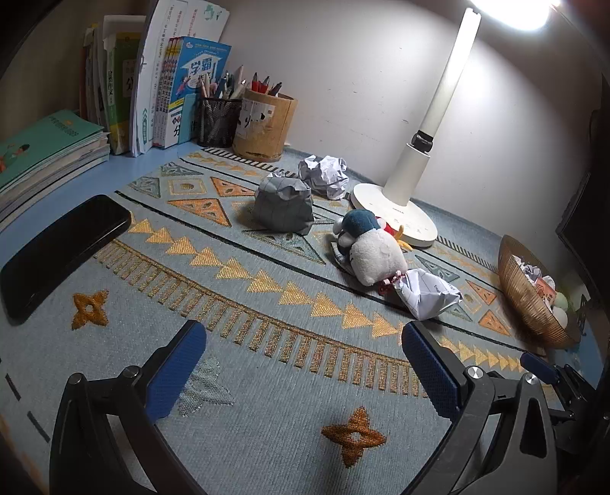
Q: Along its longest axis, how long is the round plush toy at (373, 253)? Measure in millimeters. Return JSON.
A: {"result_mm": 72}
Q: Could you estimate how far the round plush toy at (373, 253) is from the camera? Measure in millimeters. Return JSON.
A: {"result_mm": 201}
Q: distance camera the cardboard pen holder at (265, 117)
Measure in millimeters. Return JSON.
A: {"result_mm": 326}
